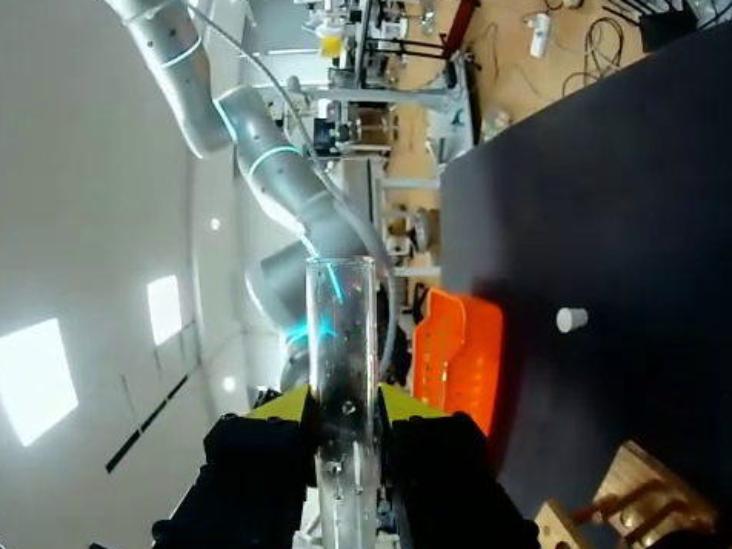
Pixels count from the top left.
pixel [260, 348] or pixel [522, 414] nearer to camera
pixel [522, 414]
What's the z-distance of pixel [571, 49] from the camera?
0.9 meters
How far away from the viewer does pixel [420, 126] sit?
3.1 meters
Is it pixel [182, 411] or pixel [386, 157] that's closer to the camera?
pixel [182, 411]
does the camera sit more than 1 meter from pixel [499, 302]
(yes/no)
no
